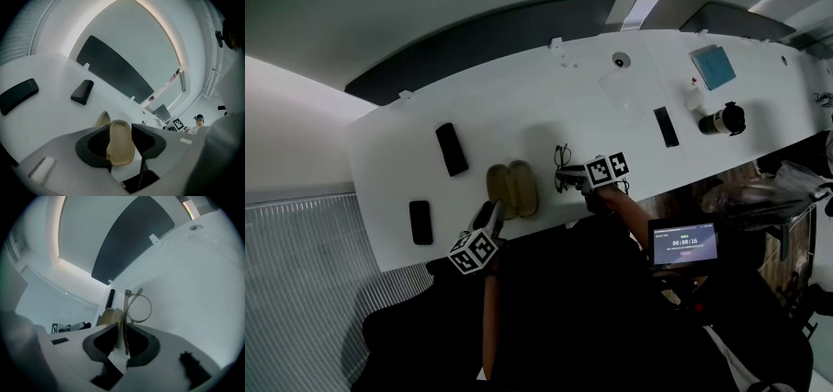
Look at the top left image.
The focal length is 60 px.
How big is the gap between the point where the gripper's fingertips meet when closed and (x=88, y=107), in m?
0.18

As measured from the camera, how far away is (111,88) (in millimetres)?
498

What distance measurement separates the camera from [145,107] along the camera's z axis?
1.14 metres

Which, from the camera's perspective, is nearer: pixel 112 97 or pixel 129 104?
pixel 112 97

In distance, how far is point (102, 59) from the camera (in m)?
0.39

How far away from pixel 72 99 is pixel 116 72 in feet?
1.25

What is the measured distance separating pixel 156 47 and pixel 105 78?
0.69 m

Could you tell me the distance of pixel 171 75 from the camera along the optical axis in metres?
0.74

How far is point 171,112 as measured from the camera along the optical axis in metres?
1.19

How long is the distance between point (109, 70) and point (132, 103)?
0.39 metres

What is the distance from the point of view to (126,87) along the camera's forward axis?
1.815 feet

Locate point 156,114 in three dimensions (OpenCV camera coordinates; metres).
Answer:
(0.615, 0.313, 0.909)

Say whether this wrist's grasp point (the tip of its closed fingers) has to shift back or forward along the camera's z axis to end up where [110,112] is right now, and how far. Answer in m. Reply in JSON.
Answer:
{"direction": "forward", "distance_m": 0.181}

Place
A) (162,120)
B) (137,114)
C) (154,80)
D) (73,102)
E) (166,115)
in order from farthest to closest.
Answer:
(162,120) → (166,115) → (154,80) → (137,114) → (73,102)

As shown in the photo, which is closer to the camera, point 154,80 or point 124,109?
point 124,109

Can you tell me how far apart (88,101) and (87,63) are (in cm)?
33.9

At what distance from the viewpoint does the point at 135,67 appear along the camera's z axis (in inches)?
24.62

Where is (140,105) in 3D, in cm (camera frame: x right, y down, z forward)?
(24.9, 11.8, 74.2)

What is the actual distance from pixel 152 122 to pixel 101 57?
0.84 meters

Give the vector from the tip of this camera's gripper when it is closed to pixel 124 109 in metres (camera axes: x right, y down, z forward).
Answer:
(0.011, 0.040, 0.294)

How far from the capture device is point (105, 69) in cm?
43.4

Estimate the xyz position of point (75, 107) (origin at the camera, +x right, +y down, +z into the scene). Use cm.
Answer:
(-16.7, 3.7, 17.9)

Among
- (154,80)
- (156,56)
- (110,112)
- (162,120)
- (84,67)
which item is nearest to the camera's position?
(110,112)

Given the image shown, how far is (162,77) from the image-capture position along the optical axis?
0.75m

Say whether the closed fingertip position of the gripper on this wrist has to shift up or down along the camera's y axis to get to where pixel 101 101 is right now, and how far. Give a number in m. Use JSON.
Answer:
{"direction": "up", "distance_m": 0.030}

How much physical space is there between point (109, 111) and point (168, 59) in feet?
3.23

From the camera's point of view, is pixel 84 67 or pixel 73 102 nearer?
pixel 73 102
